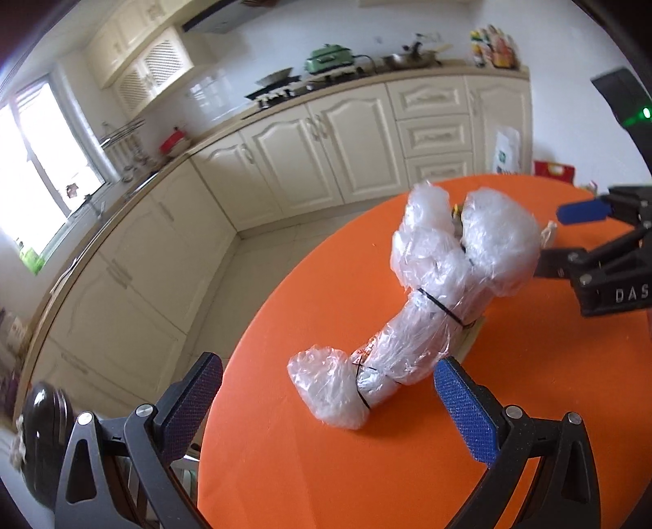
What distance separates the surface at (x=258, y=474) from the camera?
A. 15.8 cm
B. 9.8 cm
A
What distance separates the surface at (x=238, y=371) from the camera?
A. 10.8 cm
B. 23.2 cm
B
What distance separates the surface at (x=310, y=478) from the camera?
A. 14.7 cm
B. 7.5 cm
A
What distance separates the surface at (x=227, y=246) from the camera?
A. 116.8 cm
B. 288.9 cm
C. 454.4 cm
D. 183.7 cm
D
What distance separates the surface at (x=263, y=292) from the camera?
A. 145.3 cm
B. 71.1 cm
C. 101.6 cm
A
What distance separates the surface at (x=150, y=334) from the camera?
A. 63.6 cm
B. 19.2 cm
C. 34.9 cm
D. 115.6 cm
D
